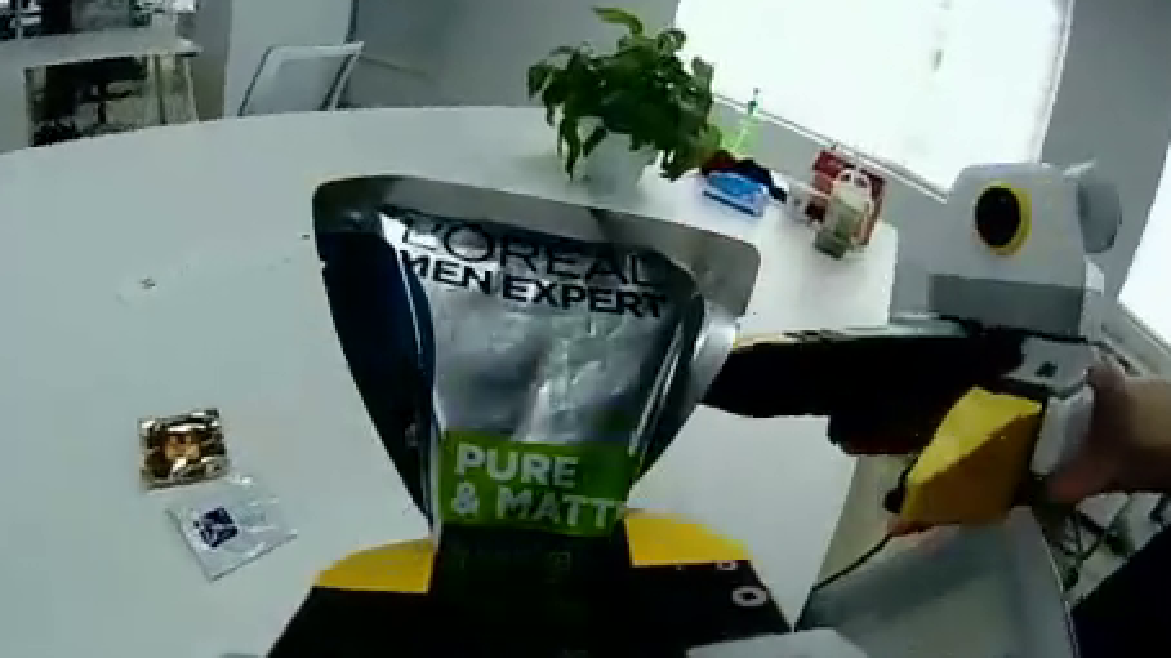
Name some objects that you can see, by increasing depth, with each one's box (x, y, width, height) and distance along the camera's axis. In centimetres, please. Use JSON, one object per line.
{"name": "white plastic packet", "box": [168, 472, 126, 106], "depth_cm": 27.4}
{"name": "green potted plant", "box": [529, 8, 191, 180], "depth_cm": 92.1}
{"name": "office chair", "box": [237, 41, 127, 75], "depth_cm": 116.2}
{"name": "blue tissue pack", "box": [702, 173, 67, 44], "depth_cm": 117.2}
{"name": "red paper bag", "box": [805, 147, 82, 98], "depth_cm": 124.6}

